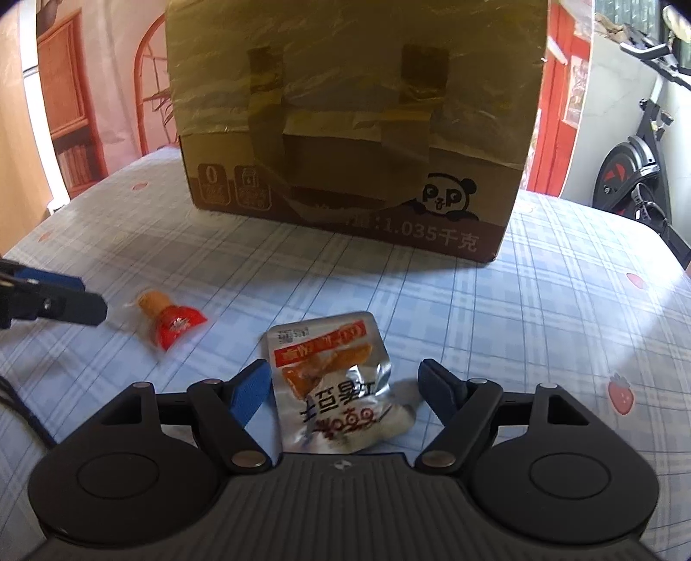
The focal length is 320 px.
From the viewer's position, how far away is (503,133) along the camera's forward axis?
0.17 metres

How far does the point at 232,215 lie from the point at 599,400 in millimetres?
328

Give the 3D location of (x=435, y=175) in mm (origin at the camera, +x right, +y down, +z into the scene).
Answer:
(63, -74, 201)

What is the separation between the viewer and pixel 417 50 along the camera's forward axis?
150mm

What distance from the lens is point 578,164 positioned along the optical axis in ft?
3.73

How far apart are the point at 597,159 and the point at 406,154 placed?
153.8 centimetres

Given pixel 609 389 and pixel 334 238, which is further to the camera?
pixel 334 238

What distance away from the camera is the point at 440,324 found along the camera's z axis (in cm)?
18.9

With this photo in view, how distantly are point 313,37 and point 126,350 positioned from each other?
235 millimetres

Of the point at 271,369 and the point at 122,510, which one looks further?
the point at 271,369

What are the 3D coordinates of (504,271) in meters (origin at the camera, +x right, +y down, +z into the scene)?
(0.125, -0.011, 0.226)

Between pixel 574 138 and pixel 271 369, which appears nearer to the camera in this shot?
pixel 271 369

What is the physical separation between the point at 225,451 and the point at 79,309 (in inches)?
5.58

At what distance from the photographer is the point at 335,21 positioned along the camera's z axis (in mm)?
151

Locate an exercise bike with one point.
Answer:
(635, 164)

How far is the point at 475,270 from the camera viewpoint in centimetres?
22.8

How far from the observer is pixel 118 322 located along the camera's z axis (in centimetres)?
18.8

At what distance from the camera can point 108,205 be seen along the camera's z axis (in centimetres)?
33.4
